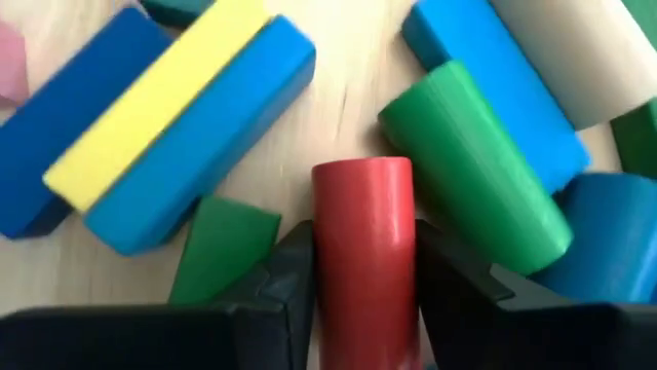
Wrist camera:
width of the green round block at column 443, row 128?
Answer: Roughly 2.6 cm.
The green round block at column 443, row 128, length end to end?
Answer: Roughly 6.1 cm.
